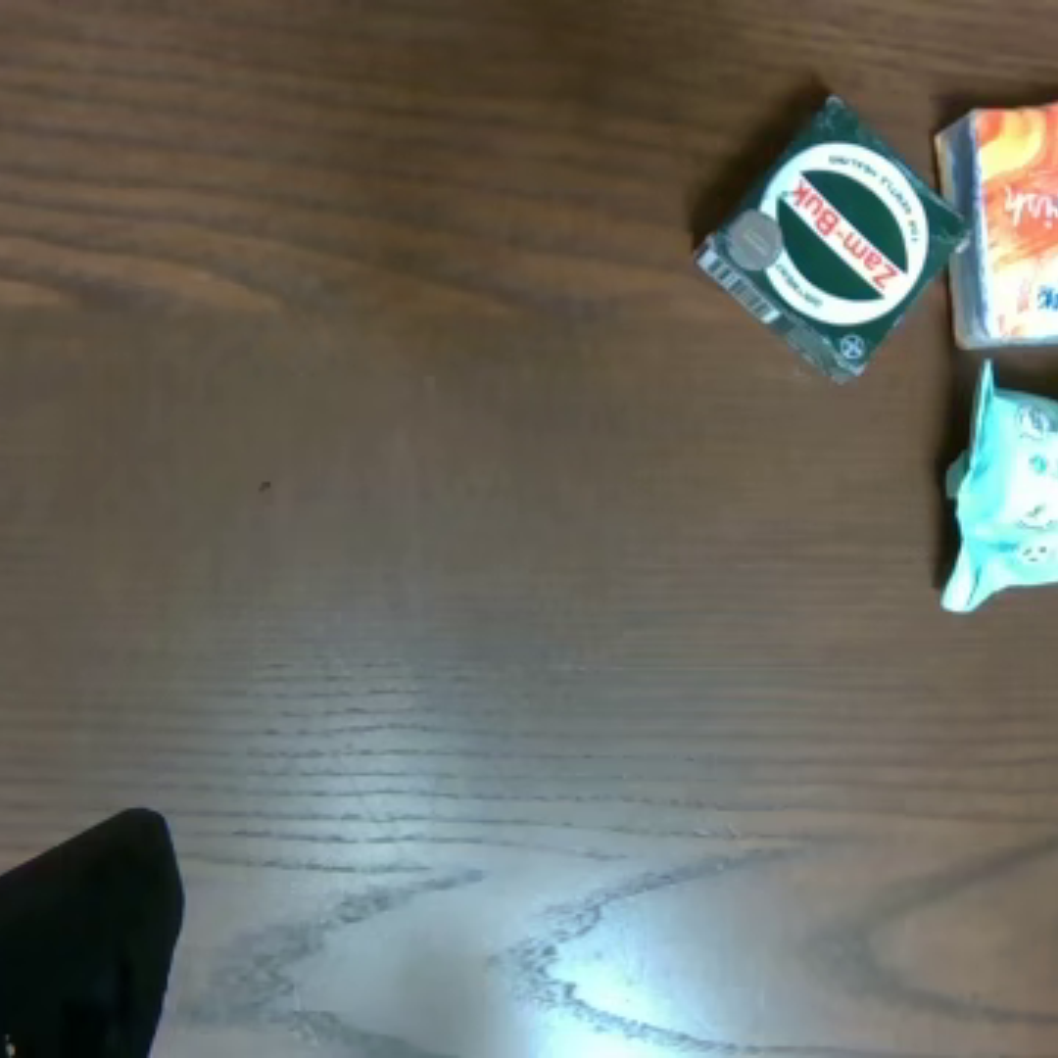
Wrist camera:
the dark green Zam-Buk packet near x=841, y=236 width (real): 0.060 m
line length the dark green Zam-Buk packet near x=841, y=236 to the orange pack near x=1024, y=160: 0.063 m
